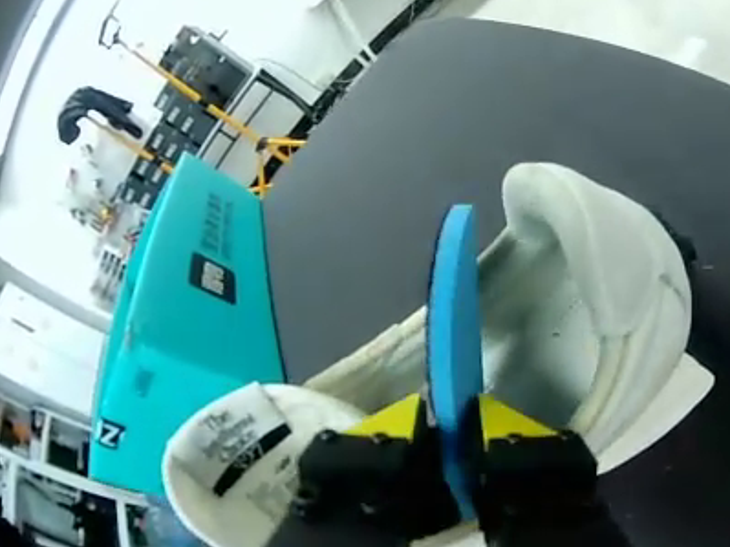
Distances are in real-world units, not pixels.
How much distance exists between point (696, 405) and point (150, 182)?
10.209 feet

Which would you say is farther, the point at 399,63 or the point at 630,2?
the point at 630,2

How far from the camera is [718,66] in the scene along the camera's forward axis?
0.73 m

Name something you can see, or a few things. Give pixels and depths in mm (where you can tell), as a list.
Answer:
- sneaker [601, 278]
- shoebox [198, 306]: 342 mm
- thin blue insole [452, 315]

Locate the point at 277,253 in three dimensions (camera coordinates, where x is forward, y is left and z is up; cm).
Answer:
(48.3, 11.3, 2.5)

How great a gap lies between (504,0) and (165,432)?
2607 millimetres

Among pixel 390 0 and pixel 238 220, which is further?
pixel 390 0

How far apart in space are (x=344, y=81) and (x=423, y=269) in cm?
306.0

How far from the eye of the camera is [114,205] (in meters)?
2.73

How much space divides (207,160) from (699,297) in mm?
3410

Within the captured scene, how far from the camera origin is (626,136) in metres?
0.19

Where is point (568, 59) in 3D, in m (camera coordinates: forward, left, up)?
(0.248, -0.159, 0.178)

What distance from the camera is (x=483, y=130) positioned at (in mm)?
287

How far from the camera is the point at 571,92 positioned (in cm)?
23.3

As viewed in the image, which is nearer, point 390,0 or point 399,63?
point 399,63

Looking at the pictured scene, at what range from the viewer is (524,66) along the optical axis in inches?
11.20

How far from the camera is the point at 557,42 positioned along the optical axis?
266 mm

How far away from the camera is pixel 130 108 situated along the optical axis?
6.794ft
